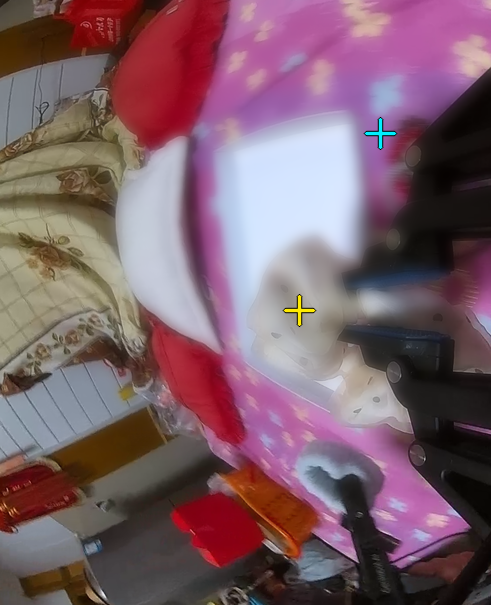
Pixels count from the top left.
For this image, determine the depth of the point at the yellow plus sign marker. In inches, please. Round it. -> approx. 4 inches
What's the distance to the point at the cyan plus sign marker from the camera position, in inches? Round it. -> approx. 7 inches
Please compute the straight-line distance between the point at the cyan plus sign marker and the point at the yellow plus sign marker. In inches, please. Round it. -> approx. 8 inches
